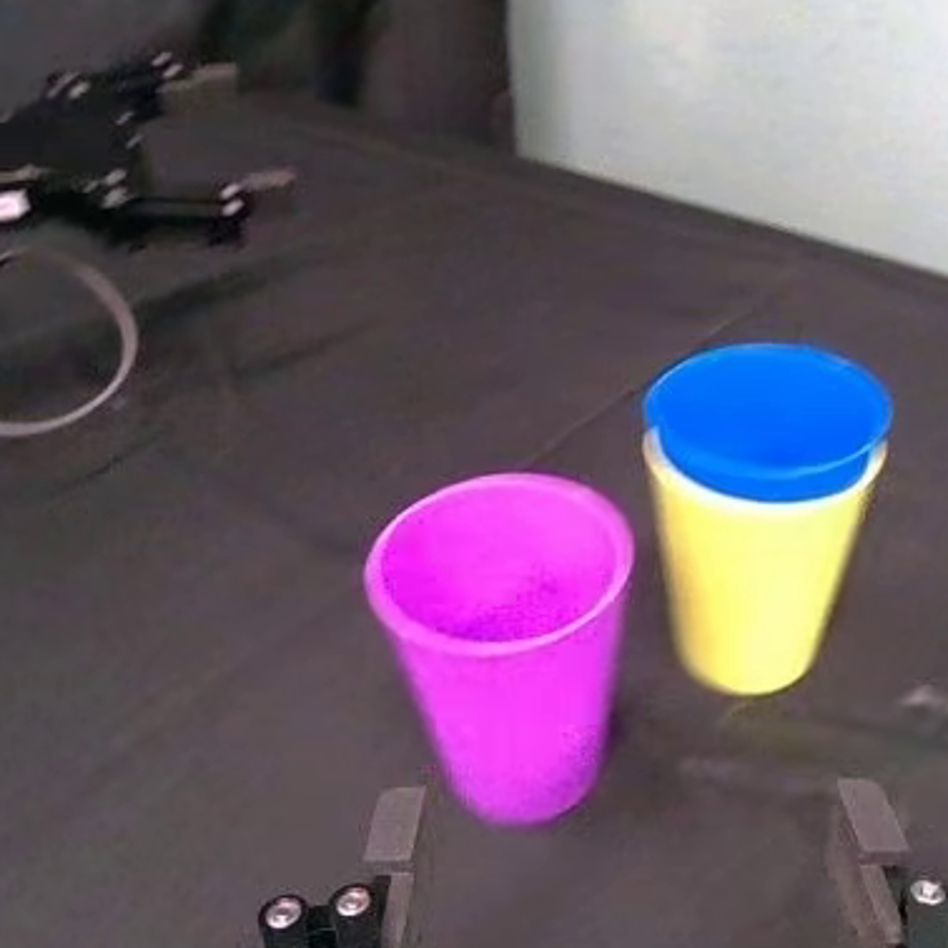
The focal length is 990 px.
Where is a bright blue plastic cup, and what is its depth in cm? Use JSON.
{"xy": [768, 427], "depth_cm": 30.3}
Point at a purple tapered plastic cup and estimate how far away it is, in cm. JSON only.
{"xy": [505, 648], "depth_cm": 21.9}
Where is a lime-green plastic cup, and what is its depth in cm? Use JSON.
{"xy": [753, 583], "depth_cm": 27.0}
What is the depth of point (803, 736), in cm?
29.6
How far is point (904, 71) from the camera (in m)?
0.755
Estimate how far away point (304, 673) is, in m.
0.326
